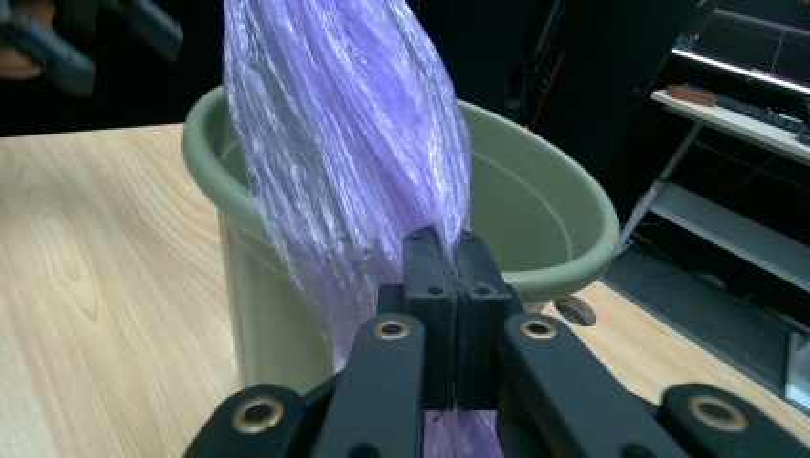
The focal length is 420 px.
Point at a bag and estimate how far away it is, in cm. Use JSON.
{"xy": [348, 144], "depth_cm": 13.1}
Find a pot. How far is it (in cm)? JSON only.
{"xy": [535, 218], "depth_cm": 27.3}
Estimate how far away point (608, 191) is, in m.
1.842
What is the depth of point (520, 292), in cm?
15.0
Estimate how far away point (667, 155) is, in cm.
172.9
